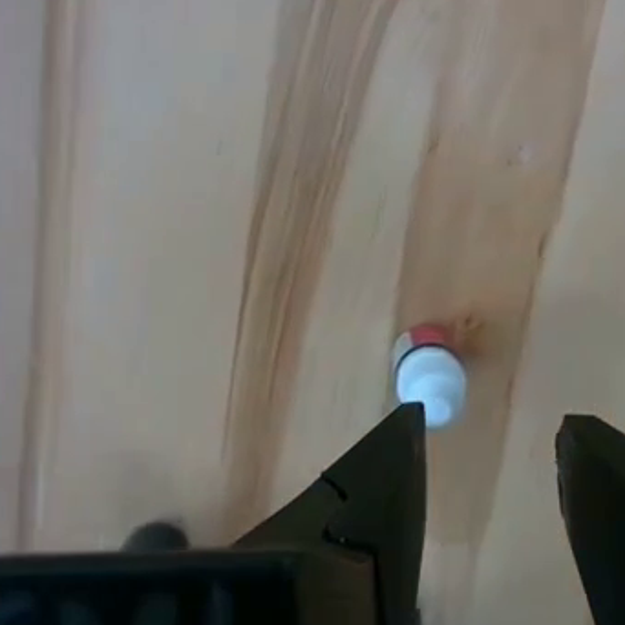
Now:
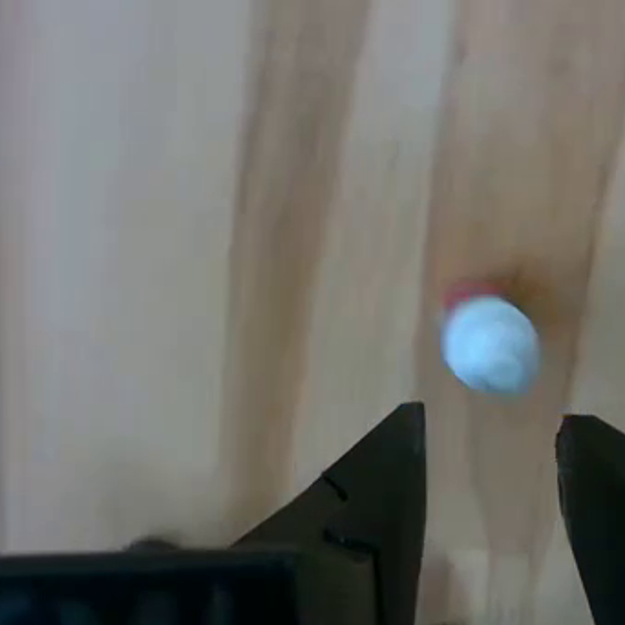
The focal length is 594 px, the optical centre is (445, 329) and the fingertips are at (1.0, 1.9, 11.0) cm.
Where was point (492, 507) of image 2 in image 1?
[443, 506]
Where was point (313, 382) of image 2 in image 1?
[303, 398]
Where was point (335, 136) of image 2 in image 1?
[329, 205]
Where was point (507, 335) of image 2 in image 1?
[443, 383]
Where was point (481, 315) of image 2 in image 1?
[426, 364]
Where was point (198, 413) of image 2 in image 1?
[204, 422]
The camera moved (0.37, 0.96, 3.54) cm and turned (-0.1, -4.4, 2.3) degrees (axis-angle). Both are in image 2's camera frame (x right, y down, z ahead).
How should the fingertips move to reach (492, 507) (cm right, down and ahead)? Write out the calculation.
Match in image 1: (443, 506)
Lens distortion: small
Corrected for the turn = (443, 506) rotated by (0.1, 4.4, -2.3) degrees = (496, 504)
Shift in x = 496 - 492 = 4 px, too small to triangulate
Depth by eye ≈ 15.7 cm
Right of the camera = (x - centre x) · depth / focal length = (492 - 445) · 15.7 / 594 = 1.2 cm
Down from the camera = (y - centre y) · depth / focal length = (507 - 329) · 15.7 / 594 = 4.7 cm
Offset = (right, down, depth) - fingertips = (1.2, 4.7, 15.7) - (1.0, 1.9, 11.0) = (0.2, 2.8, 4.7) cm
Between the fingers? no
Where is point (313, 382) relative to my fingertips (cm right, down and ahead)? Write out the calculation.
Match in image 1: (303, 398)
Lens distortion: small
Corrected for the turn = (303, 398) rotated by (0.1, 4.4, -2.3) degrees = (353, 401)
Shift in x = 353 - 313 = 40 px
Pixels from centre = 353 - 445 = -92 px
Depth = (focal length · move right - pixels from centre · move ahead) / shift = (594 · 0.37 - (-92) · 3.54) / 40 = (219.78 - (-325.68)) / 40 = 545.46 / 40 = 13.6 cm
Right of the camera = (x - centre x) · depth / focal length = (313 - 445) · 13.6 / 594 = -3.0 cm
Down from the camera = (y - centre y) · depth / focal length = (382 - 329) · 13.6 / 594 = 1.2 cm
Offset = (right, down, depth) - fingertips = (-3.0, 1.2, 13.6) - (1.0, 1.9, 11.0) = (-4.0, -0.7, 2.6) cm
Between the fingers? no
